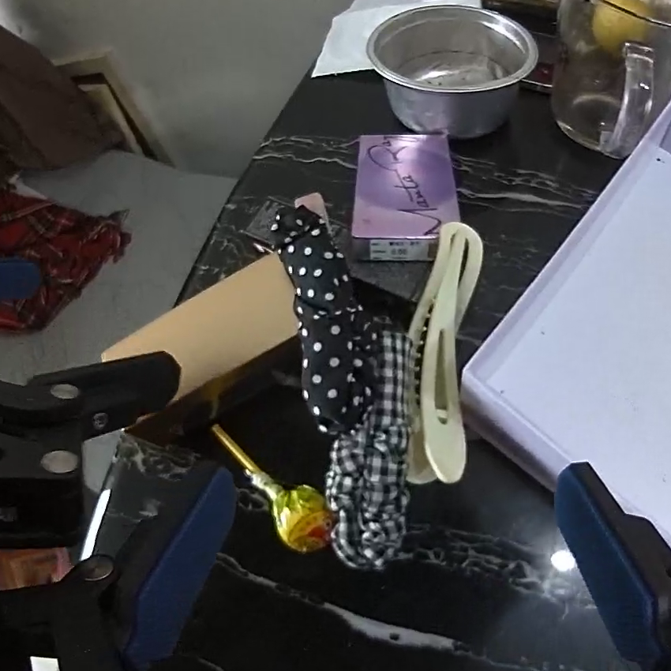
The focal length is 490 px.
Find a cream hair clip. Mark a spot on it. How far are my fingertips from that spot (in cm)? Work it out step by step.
Where the fingertips would meet: pixel (400, 466), depth ≈ 12.9 cm
Cream hair clip: pixel (446, 347), depth ≈ 20.6 cm
Forward = object depth − fingertip depth = 20.6 − 12.9 = 7.7 cm
Right of the fingertips ≈ 2.0 cm
Down from the fingertips ≈ -3.0 cm
Total distance = √(forward² + right² + down²) = √(7.7² + 2.0² + (-3.0)²) = 8.5 cm
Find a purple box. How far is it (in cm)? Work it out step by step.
Pixel: (402, 197)
Edge pixels: (355, 197), (456, 197)
Span in the image = 456 − 355 = 101 px
True span ≈ 4.9 cm
Depth = focal length × true span / span in the image = 490 × 4.9 / 101 = 23.8 cm
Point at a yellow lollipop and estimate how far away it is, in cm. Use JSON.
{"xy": [304, 517], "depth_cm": 17.7}
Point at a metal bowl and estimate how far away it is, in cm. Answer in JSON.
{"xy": [454, 63], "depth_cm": 29.2}
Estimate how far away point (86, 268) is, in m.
0.61
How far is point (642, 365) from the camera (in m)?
0.21
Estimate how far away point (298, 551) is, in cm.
19.6
